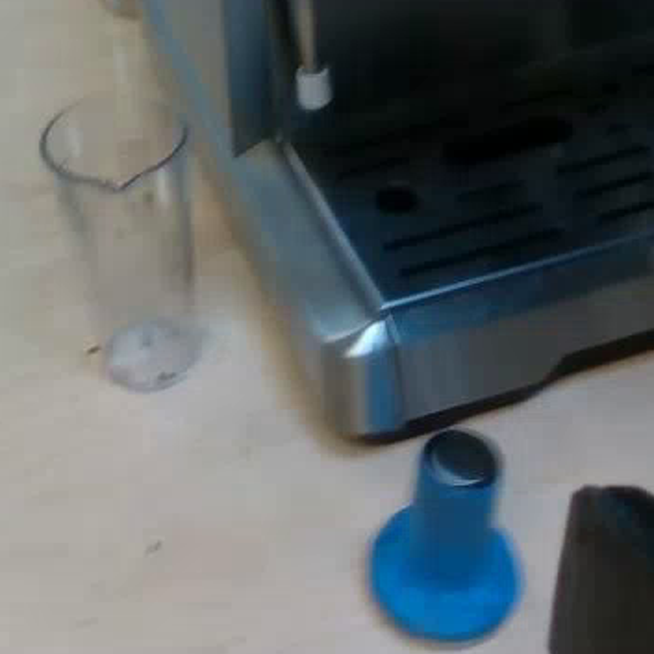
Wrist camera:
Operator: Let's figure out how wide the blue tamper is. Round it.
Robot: 0.05 m.
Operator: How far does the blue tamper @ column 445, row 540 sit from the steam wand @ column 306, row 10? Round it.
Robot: 0.21 m.
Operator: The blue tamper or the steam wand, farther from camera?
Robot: The steam wand.
